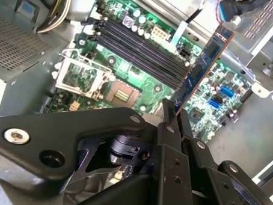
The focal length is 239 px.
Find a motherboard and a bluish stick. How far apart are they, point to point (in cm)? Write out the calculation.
Motherboard: pixel (212, 99), depth: about 35.0 cm
Bluish stick: pixel (203, 68), depth: about 14.2 cm
Difference in the image plane: about 4.8 cm
Depth difference = 35.0 - 14.2 = 20.8 cm
Total distance = sqrt(difference in the image plane^2 + depth difference^2) = sqrt(4.8^2 + 20.8^2) = 21.3 cm
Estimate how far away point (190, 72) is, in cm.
15.4
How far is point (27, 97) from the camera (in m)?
0.273
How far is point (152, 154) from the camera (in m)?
0.106
